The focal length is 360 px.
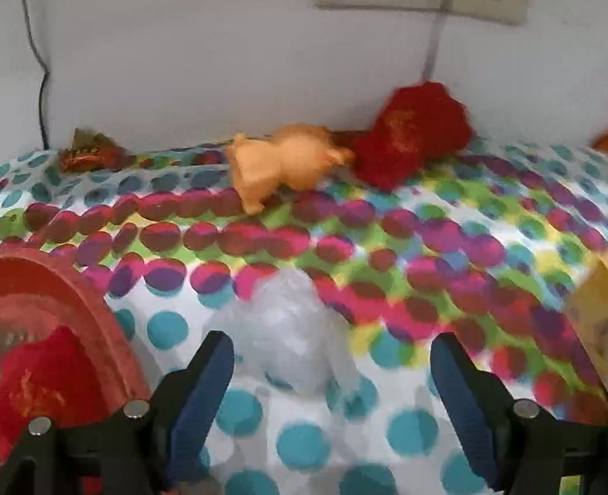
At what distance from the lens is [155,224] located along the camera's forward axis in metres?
0.241

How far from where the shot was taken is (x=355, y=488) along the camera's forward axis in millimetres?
130

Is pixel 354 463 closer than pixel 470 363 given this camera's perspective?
No

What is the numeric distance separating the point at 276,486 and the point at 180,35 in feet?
0.971

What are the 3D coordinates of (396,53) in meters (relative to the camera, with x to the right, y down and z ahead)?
(0.069, -0.149, 0.241)

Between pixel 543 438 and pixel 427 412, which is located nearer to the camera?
pixel 543 438

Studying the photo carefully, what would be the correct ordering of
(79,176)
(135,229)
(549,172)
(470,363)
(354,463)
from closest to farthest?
(470,363), (354,463), (135,229), (549,172), (79,176)

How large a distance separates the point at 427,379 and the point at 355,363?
0.036 meters

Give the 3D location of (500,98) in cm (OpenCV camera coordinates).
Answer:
(17.0, -13.0, 26.1)

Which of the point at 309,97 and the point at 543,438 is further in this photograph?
the point at 309,97

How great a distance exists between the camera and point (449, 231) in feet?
0.727

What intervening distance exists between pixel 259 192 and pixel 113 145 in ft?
0.603

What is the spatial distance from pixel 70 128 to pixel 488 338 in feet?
1.273

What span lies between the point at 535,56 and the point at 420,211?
0.179 meters

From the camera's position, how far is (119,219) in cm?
24.6

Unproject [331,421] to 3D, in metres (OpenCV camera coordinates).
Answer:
(0.011, 0.080, 0.151)

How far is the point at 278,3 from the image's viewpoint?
0.215m

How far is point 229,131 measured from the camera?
300mm

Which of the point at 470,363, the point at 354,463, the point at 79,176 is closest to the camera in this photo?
the point at 470,363

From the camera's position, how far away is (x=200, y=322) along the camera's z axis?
0.190m

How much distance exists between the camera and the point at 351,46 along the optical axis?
0.240m

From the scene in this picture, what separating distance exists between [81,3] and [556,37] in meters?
0.394

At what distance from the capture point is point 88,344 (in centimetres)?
17.9
